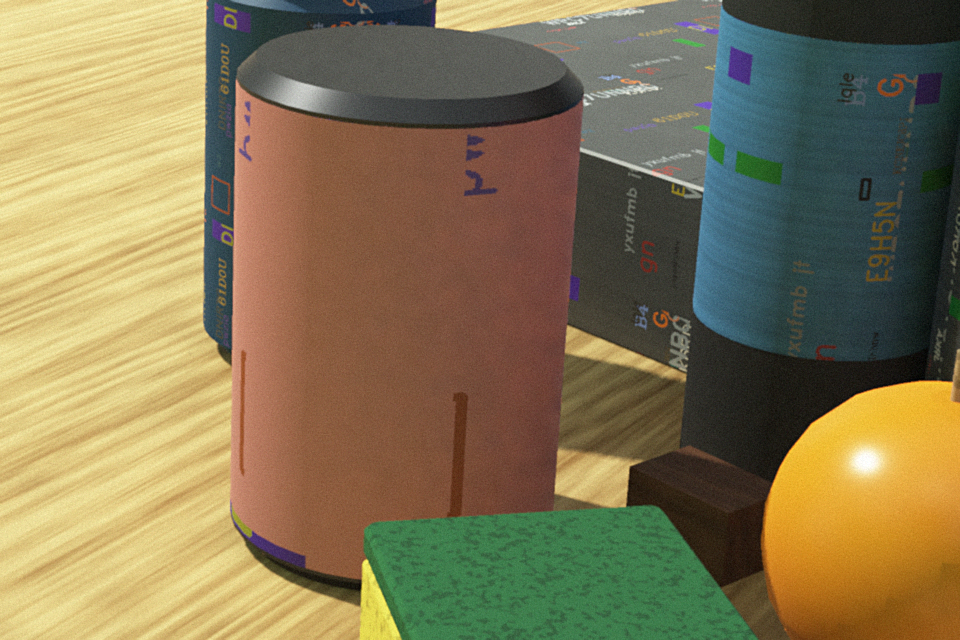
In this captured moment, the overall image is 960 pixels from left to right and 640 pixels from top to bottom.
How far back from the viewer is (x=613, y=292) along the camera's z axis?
598mm

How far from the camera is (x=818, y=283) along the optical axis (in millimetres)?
482

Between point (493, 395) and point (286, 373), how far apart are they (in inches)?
1.72

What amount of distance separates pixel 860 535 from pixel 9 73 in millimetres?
554

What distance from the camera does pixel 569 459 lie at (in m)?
0.525

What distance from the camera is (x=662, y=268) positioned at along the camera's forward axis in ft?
1.910

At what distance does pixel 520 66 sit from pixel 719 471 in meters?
0.105

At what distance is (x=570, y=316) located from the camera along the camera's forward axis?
613mm

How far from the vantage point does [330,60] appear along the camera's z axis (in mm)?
441

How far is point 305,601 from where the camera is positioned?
17.64 inches

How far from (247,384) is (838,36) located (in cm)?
15.0

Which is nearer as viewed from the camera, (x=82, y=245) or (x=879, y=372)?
(x=879, y=372)

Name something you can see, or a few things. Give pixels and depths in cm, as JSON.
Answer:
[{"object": "can", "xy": [397, 284], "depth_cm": 42.4}]

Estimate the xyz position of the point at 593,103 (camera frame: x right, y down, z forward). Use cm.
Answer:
(3.5, -6.7, 64.5)

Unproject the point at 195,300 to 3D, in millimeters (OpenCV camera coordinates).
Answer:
(-84, -6, 618)

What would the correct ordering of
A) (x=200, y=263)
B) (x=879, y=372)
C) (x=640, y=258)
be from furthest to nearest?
(x=200, y=263) → (x=640, y=258) → (x=879, y=372)

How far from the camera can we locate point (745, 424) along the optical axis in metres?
0.500

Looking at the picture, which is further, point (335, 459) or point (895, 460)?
point (335, 459)
